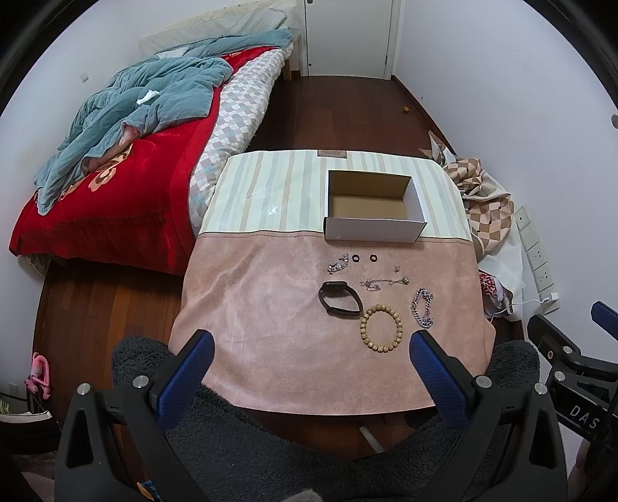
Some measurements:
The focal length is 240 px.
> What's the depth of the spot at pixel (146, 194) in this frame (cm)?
Estimated at 46.0 cm.
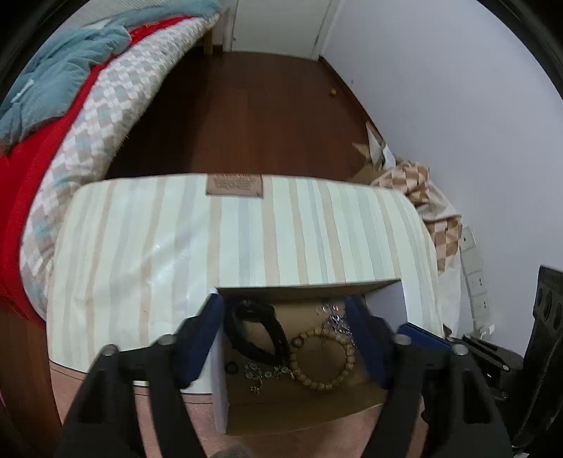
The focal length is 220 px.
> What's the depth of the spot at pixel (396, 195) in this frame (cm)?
Estimated at 32.8 cm.
